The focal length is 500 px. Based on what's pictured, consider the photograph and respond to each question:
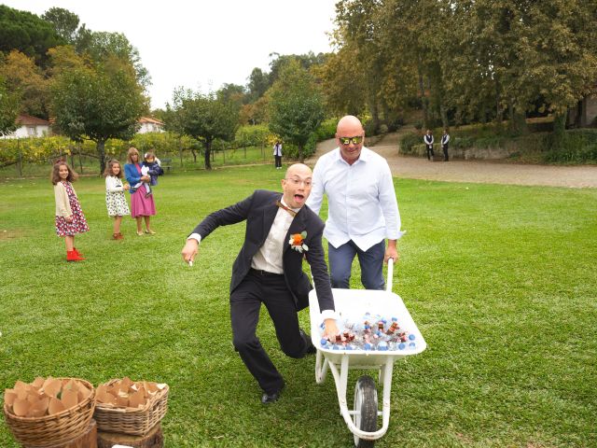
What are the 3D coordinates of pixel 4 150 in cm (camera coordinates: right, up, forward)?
(-1616, 402, 2761)

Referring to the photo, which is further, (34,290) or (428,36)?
(428,36)

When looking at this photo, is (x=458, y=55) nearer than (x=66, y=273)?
No

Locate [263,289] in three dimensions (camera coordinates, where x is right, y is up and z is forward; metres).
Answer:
(-0.26, -0.49, 3.73)

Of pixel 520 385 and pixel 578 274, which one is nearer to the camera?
pixel 520 385

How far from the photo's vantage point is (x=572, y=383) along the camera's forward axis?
3.86 m

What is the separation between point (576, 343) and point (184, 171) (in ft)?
93.1

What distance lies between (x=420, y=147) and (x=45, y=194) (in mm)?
20427

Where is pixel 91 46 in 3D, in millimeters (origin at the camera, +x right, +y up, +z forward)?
(-30585, 26305, 74438)

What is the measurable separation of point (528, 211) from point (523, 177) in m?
7.80

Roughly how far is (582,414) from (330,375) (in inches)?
72.4

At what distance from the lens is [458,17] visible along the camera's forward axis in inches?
878

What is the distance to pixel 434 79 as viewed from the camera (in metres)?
28.9

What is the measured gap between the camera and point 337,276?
13.9 feet

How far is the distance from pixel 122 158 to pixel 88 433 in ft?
108

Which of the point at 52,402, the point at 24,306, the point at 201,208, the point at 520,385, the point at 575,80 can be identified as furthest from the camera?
the point at 575,80

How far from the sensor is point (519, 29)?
20094 millimetres

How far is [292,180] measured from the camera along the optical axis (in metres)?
3.39

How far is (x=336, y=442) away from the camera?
324 centimetres

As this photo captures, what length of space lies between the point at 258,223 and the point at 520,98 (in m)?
20.2

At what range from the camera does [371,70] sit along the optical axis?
31.0 metres

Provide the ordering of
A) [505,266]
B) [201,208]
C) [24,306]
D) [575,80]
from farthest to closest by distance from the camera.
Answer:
[575,80], [201,208], [505,266], [24,306]

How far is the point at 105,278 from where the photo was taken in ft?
23.3
